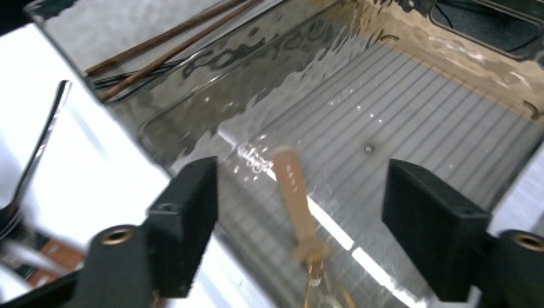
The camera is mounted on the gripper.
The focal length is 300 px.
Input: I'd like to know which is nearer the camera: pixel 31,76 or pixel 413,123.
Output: pixel 413,123
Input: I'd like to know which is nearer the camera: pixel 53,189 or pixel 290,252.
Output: pixel 290,252
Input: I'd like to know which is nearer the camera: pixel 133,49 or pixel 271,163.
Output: pixel 271,163
